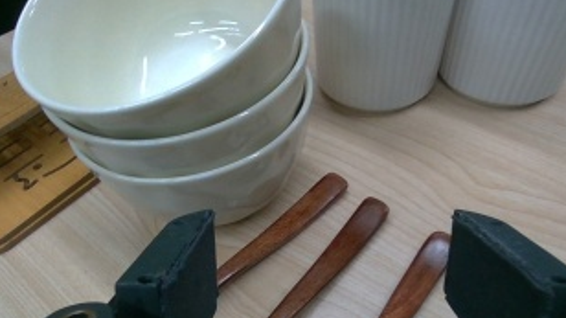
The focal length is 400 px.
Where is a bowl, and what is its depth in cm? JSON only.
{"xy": [144, 63], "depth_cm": 21.8}
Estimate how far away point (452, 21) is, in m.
0.246
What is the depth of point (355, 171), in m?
0.243
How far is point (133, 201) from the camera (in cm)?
17.9
